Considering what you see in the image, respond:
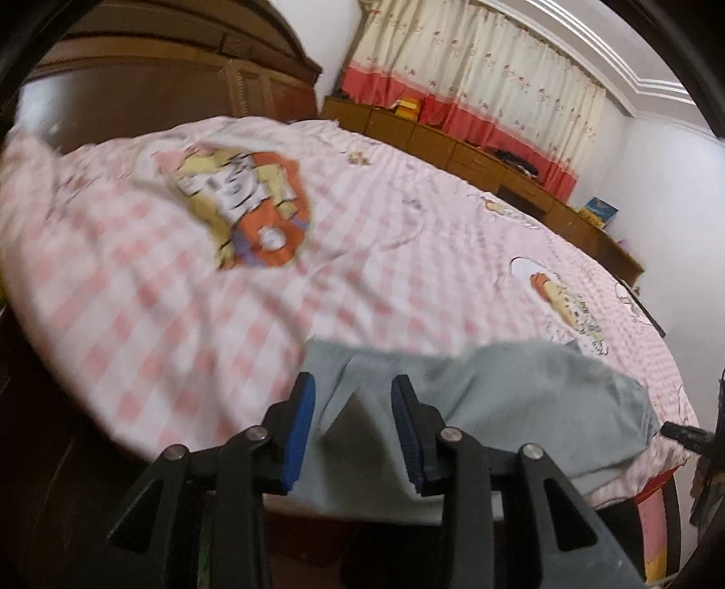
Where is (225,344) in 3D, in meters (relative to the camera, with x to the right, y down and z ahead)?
(-0.099, 0.027, 0.200)

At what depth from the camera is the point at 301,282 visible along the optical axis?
0.970ft

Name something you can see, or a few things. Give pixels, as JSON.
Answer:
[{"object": "pants", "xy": [521, 408]}]

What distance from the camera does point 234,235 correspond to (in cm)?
29.1

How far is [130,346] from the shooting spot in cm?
14.7

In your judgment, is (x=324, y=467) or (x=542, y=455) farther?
(x=324, y=467)

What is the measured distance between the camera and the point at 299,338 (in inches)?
9.34

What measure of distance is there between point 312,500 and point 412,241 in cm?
37.8

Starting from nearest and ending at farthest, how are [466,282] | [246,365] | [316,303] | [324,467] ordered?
[324,467] → [246,365] → [316,303] → [466,282]

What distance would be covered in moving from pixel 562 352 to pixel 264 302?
35.6 centimetres

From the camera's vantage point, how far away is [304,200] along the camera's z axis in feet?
1.22

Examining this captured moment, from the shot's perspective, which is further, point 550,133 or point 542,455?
point 550,133

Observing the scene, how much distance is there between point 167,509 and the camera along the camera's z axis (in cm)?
4.4

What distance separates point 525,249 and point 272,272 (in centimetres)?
66.3

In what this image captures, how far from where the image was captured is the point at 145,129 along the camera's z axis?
32.7 cm

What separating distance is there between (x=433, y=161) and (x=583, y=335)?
6.785 ft

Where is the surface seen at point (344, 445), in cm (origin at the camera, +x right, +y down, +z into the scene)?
(-0.5, 9.2, 17.2)

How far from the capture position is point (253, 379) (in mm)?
201
